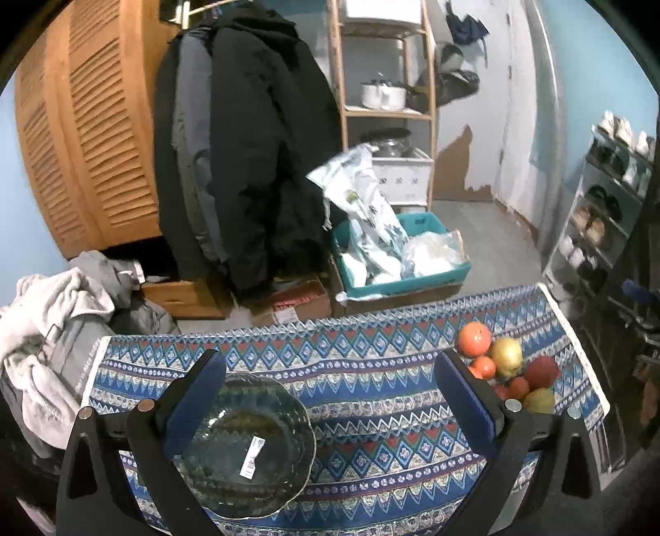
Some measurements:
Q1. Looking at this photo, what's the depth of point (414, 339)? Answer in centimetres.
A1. The camera is 45.0 centimetres from point (414, 339).

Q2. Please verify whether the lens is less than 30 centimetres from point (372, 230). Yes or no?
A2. No.

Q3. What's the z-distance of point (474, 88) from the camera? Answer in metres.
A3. Estimated at 0.547 metres.

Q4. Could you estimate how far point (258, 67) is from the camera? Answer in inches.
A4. 15.9 inches.

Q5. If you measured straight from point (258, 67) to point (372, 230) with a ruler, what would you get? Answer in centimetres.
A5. 48.9 centimetres

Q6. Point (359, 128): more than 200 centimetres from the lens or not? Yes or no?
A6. No.

